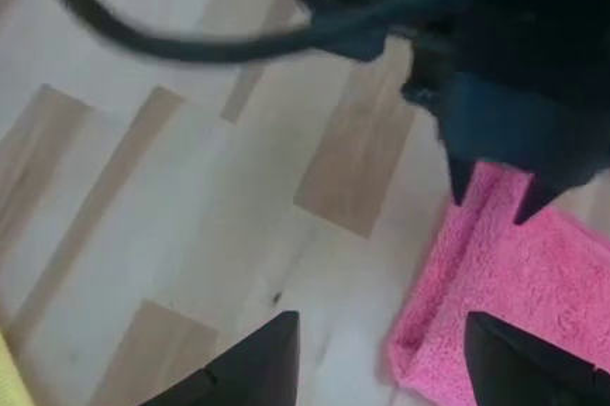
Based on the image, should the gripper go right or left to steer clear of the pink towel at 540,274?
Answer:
left
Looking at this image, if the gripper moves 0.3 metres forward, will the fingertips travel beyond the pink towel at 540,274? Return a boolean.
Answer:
true
